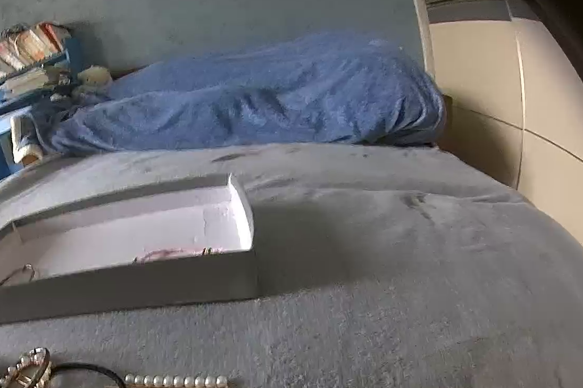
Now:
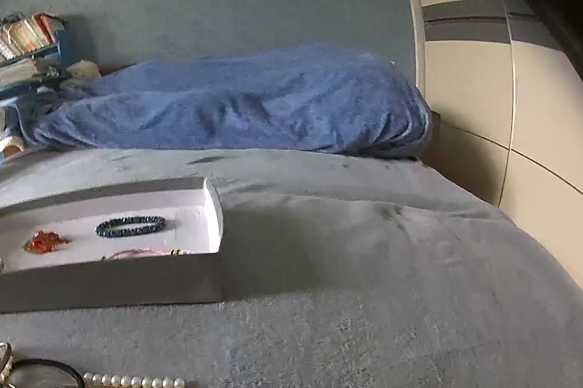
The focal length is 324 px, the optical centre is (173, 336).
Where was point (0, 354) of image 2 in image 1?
[38, 360]
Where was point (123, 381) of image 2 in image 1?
[166, 382]
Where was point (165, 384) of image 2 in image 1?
[208, 382]
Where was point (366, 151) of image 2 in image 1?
[384, 139]
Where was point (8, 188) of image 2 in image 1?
[30, 196]
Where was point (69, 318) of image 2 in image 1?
[106, 321]
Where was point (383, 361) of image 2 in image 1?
[419, 350]
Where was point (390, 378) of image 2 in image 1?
[427, 366]
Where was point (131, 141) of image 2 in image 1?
[149, 142]
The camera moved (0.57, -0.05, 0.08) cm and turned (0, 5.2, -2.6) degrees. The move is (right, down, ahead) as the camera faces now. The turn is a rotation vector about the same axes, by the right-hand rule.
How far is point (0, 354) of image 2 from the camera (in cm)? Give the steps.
Same point in image 1: (38, 360)
Lens distortion: too large to triangulate
Depth by eye ≈ 18.8 cm
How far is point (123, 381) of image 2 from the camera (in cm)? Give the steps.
Same point in image 1: (166, 382)
Lens distortion: small
With the camera's turn undone = (166, 382) rotated by (0, -5.2, 2.6) degrees = (134, 381)
Disparity in x = 134 − 123 = 11 px
Pixels from centre = 134 − 173 = -39 px
Depth = (focal length × move right − pixels from centre × move ahead) ÷ disparity = (324 × 0.57 − (-39) × 0.08) ÷ 11 = (184.68 − (-3.12)) ÷ 11 = 187.8 ÷ 11 = 17.1 cm
